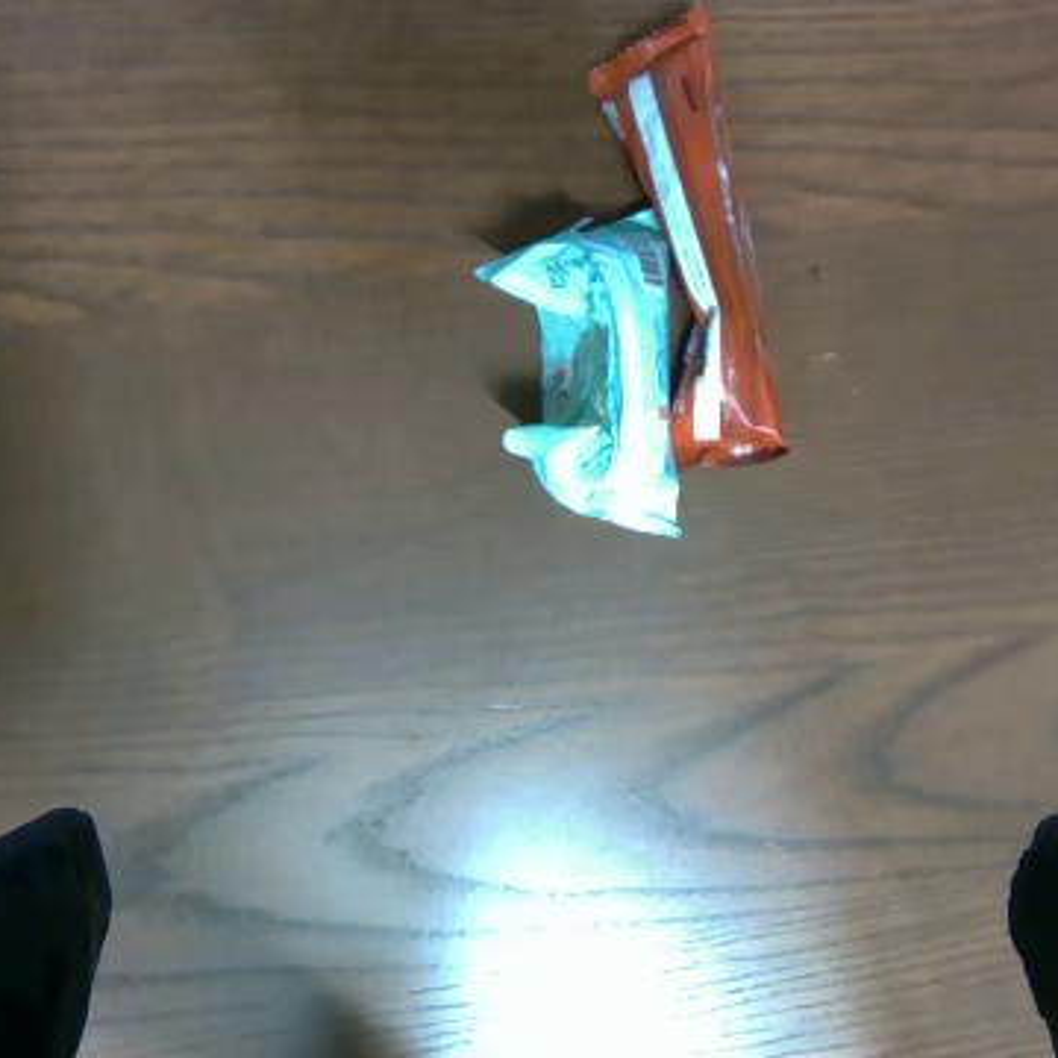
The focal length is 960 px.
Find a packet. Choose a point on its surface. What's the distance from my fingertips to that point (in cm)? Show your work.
Where the fingertips would meet: at (544, 869), depth ≈ 9.5 cm
Packet: at (589, 274), depth ≈ 33.6 cm
Ahead = object depth - fingertip depth = 33.6 - 9.5 = 24.1 cm
Right of the fingertips ≈ 1.3 cm
Down from the fingertips ≈ -12.4 cm
Distance = √(ahead² + right² + down²) = √(24.1² + 1.3² + (-12.4)²) = 27.1 cm
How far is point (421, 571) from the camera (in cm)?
37.7
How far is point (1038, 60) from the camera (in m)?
0.400
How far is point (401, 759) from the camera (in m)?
0.376
